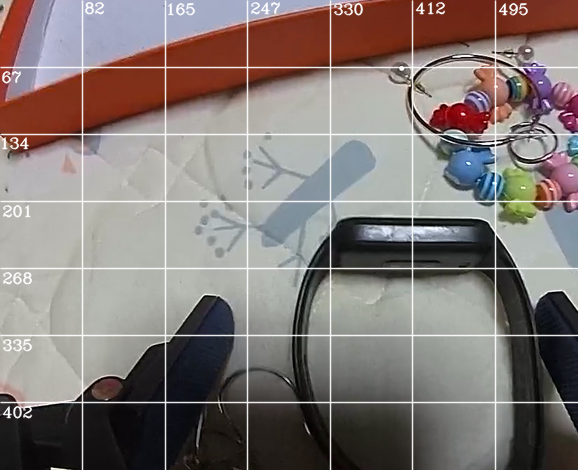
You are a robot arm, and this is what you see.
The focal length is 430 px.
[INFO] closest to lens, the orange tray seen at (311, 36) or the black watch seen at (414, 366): The black watch
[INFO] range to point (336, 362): 14 cm
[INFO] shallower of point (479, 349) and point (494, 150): Point (479, 349)
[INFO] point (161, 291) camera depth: 15 cm
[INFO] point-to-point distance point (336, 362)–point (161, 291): 7 cm
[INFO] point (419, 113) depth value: 16 cm
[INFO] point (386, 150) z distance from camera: 16 cm
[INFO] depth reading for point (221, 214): 16 cm
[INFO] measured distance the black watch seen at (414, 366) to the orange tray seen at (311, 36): 13 cm
